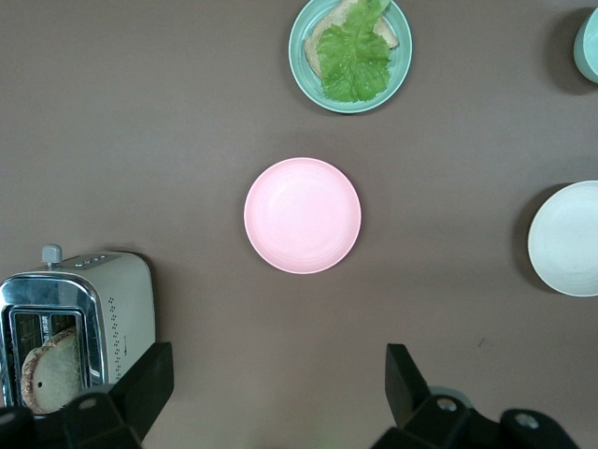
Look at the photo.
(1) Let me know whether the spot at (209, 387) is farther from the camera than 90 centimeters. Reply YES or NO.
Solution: NO
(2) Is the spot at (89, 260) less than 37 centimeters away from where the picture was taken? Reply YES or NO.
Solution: NO
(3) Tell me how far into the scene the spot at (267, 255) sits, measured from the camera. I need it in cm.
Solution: 63.5 centimeters
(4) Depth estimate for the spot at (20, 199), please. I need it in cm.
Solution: 65.0 centimeters
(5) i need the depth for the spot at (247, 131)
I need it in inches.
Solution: 24.4 inches
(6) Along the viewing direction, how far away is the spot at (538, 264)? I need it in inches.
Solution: 23.6 inches
